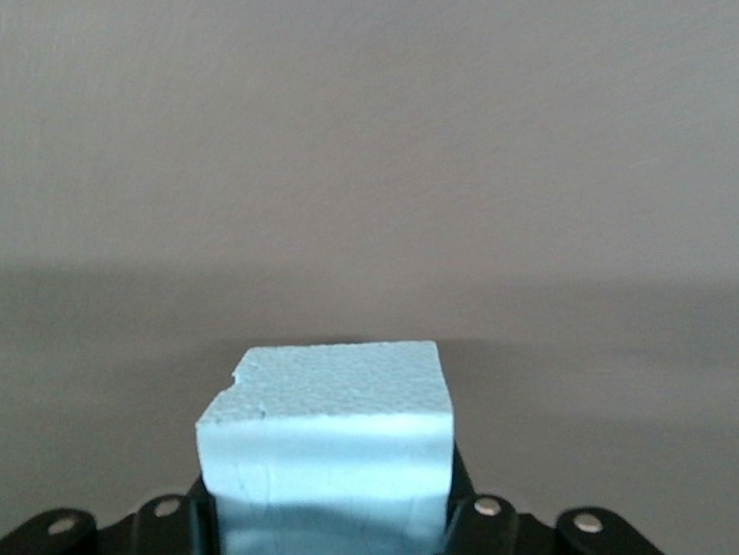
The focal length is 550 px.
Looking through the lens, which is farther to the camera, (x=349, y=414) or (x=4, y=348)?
(x=4, y=348)

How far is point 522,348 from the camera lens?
219 mm

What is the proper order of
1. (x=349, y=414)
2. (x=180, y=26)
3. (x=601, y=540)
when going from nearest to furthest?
(x=601, y=540), (x=349, y=414), (x=180, y=26)

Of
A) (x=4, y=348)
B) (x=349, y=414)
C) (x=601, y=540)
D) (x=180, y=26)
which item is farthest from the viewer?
(x=4, y=348)

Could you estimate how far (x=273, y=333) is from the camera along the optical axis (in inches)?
8.62

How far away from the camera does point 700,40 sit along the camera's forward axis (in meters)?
0.194

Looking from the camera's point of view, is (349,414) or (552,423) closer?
(349,414)

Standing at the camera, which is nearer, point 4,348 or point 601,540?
point 601,540

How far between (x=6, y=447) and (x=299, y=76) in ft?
0.654

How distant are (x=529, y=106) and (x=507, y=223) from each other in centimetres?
4.4

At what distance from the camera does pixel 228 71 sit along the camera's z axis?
198 millimetres

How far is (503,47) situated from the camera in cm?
19.5

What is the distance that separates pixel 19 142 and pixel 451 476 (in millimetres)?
197

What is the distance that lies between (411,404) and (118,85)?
0.527ft

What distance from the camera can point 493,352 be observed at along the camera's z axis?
0.219m

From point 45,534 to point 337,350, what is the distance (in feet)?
0.308

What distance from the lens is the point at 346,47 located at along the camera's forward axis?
19.6 cm

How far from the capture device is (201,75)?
0.199 meters

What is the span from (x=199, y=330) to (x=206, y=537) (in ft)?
0.353

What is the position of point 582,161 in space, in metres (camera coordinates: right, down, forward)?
(0.079, -0.043, 0.203)

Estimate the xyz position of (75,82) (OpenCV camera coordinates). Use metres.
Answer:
(-0.110, -0.073, 0.200)

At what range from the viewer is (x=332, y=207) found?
0.208 meters

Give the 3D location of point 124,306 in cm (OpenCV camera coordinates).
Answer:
(-9.9, 1.2, 21.8)
